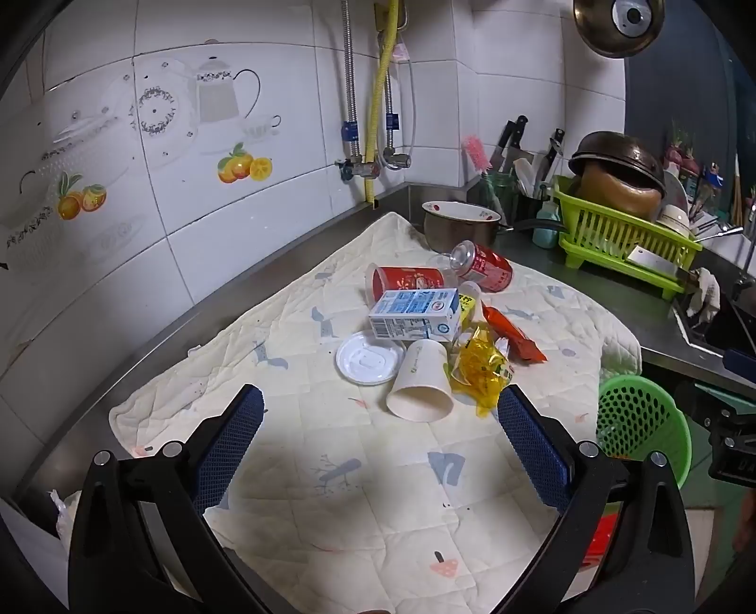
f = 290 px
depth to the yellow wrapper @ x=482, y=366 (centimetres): 30.7
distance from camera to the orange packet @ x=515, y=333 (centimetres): 34.8
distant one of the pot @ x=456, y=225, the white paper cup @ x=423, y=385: pot
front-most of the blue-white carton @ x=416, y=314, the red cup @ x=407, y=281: blue-white carton
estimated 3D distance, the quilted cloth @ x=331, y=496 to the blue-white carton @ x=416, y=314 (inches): 9.1
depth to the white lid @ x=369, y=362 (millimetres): 402
